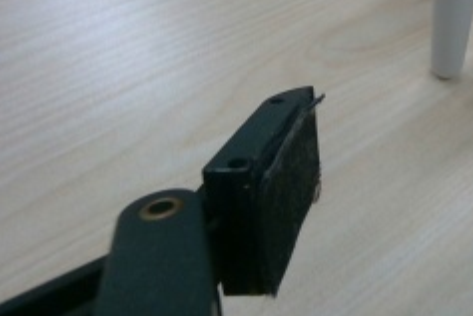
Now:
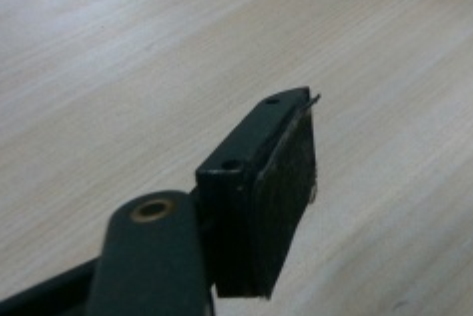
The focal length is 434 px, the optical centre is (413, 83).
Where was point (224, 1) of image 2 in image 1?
[337, 148]
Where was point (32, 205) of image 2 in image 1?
out of view
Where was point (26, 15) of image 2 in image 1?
[154, 146]
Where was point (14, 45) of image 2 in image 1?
[145, 181]
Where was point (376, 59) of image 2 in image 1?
out of view
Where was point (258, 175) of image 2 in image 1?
on the gripper
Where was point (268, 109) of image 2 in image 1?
on the gripper
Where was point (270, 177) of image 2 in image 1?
on the gripper
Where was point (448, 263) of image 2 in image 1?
out of view
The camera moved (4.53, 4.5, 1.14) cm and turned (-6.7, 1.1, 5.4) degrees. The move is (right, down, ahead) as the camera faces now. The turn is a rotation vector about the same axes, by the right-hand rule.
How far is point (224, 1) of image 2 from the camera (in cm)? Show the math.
Same point in image 1: (337, 148)
Lens distortion: small
Corrected for the turn = (337, 148) rotated by (6.7, -1.1, -5.4) degrees = (333, 104)
Parallax in x = 333 - 224 = 109 px
Pixels from centre = 333 - 413 = -80 px
Depth = (focal length * move right - pixels from centre * move ahead) / parallax = (434 * 4.53 - (-80) * 1.14) / 109 = (1966.02 - (-91.2)) / 109 = 2057.22 / 109 = 18.9 cm
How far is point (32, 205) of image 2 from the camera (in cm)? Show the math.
Same point in image 1: out of view, so can't triangulate
Estimated depth: about 13.0 cm
